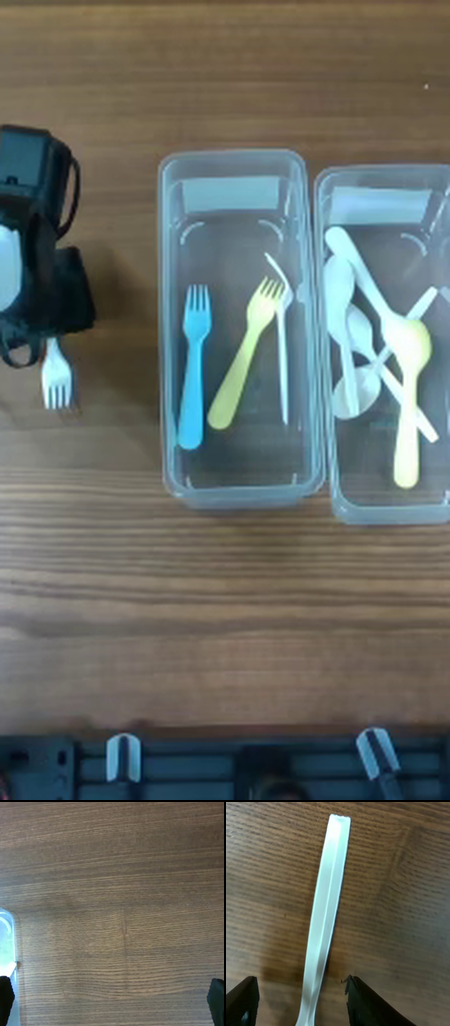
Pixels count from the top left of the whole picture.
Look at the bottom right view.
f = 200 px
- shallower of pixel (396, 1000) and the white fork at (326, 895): white fork at (326, 895)
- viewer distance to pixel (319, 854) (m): 0.09
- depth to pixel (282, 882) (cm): 9
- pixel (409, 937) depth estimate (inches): 4
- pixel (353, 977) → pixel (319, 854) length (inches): 2
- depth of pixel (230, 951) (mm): 94
